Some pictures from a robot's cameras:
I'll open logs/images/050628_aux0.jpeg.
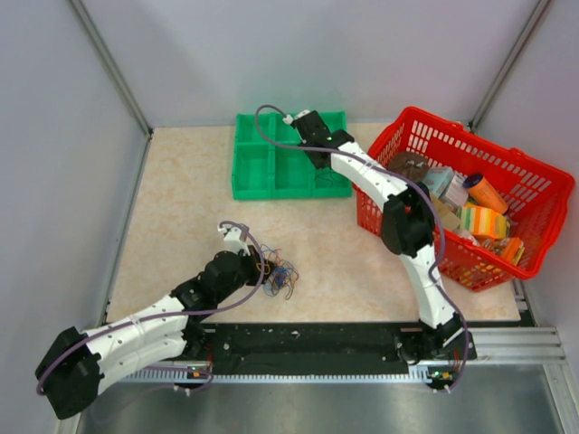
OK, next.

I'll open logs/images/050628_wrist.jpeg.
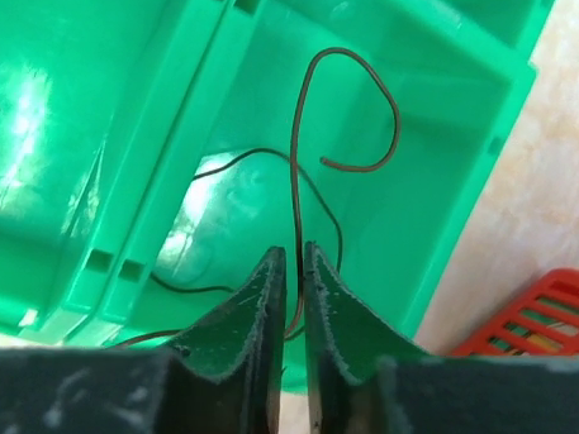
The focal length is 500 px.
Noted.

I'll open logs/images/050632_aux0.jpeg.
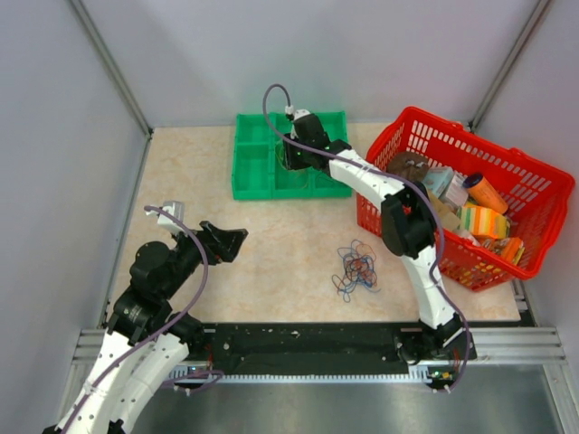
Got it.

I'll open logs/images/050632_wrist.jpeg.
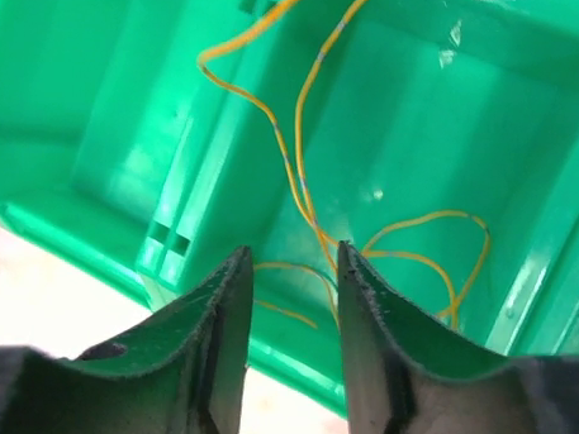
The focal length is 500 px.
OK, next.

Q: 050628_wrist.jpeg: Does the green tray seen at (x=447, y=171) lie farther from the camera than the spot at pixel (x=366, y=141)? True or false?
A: False.
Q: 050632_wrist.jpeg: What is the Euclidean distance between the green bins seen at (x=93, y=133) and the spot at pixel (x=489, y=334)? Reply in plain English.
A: About 22.9cm apart.
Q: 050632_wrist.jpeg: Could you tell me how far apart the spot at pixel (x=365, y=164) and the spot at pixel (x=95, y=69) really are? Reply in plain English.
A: Best guess: 15.3cm.
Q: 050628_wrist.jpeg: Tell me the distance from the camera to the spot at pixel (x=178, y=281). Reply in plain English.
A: It's about 24.5cm away.
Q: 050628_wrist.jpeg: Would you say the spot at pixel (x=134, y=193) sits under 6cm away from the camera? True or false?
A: False.
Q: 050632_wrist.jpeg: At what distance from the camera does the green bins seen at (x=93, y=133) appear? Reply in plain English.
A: 27.9cm, roughly.
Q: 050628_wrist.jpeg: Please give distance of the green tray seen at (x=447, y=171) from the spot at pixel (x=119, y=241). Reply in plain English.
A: Somewhere around 13.0cm.
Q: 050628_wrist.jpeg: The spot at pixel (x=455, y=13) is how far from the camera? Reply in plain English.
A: Maybe 17.0cm.
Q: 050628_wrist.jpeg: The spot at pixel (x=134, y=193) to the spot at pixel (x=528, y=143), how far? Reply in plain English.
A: That's roughly 25.7cm.
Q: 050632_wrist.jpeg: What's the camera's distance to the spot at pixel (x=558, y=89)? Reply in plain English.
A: 20.6cm, roughly.
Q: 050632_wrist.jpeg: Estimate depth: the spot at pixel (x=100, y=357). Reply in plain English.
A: The camera is 7.2cm from the spot at pixel (x=100, y=357).
